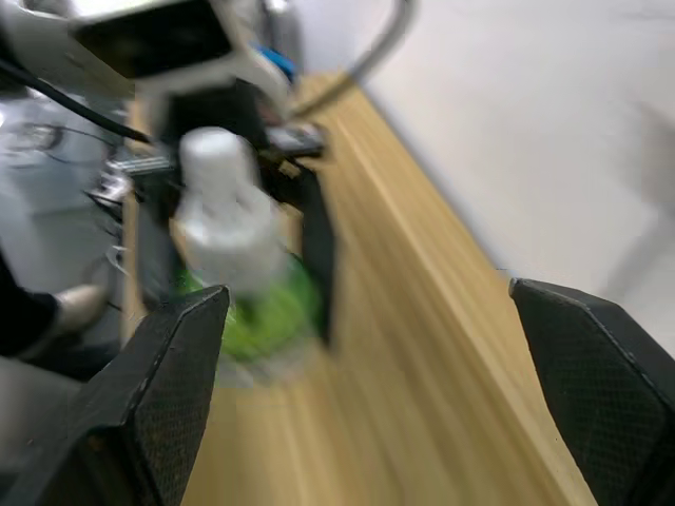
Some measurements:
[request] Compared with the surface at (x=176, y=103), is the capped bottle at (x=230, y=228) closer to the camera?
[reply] Yes
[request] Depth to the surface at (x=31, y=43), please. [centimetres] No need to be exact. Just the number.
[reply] 23
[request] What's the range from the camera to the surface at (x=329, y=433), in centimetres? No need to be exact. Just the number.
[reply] 27
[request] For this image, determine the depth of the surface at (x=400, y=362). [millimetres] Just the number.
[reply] 310
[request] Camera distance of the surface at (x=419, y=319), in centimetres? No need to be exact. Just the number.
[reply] 33
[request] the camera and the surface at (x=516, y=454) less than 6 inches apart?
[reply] No
